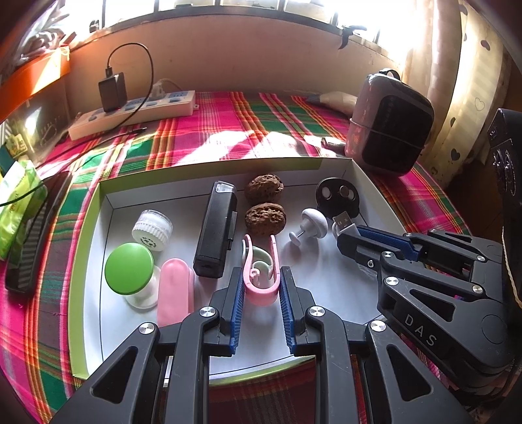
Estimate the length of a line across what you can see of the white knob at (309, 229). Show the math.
Physical size ≈ 2.0 cm
Edge pixels: (300, 224), (322, 237)
Apparent size = √((322 − 300)² + (237 − 224)²) = 26 px
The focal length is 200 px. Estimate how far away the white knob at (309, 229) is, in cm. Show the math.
Depth = focal length × physical size ÷ apparent size = 200 × 2.0 ÷ 26 = 15.4 cm
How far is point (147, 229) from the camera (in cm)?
11.5
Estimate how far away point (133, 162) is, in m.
0.194
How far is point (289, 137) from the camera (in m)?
0.260
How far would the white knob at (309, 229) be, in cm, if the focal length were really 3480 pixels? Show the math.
Depth = focal length × physical size ÷ apparent size = 3480 × 2.0 ÷ 26 = 267.7 cm
